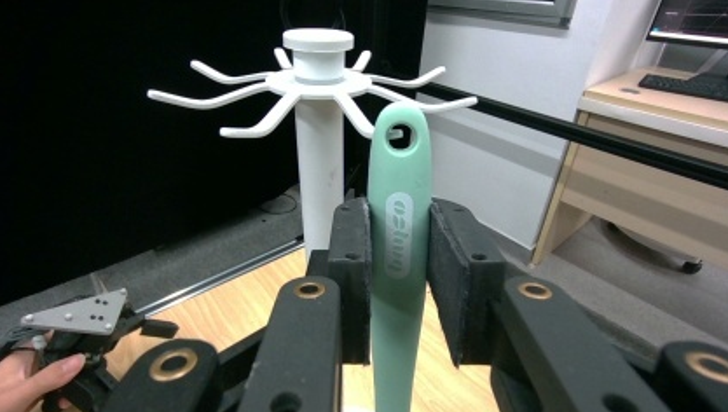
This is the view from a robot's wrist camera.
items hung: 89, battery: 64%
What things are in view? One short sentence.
In view are a white stand with hooks, a green handle held in a black gripper, a hand, a desk, a keyboard and part of a monitor.
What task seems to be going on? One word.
Hanging
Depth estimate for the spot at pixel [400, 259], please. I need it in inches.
4.3
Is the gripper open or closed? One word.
Closed
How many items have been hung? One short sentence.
89 items have been hung.
